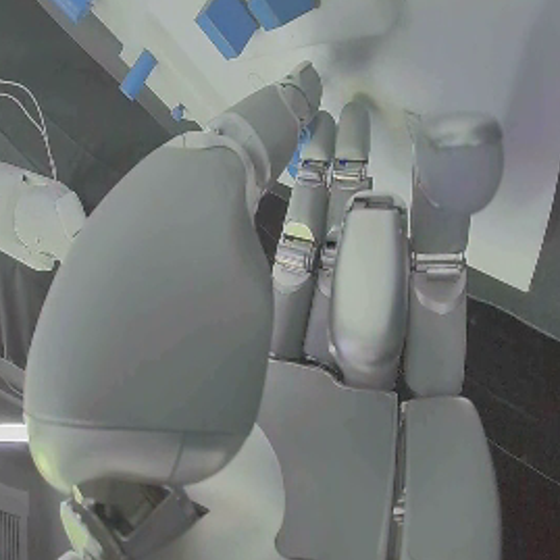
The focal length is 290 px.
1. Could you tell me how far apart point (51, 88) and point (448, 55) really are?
approx 113.5 centimetres
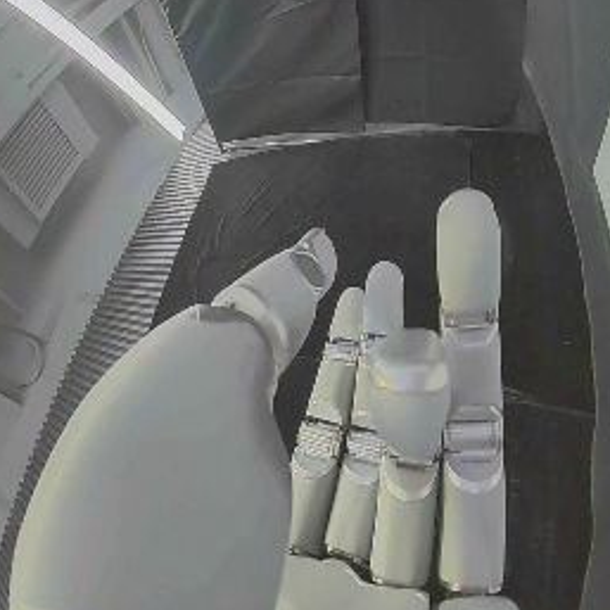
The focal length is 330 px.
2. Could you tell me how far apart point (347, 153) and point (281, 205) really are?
approx 32.2 centimetres
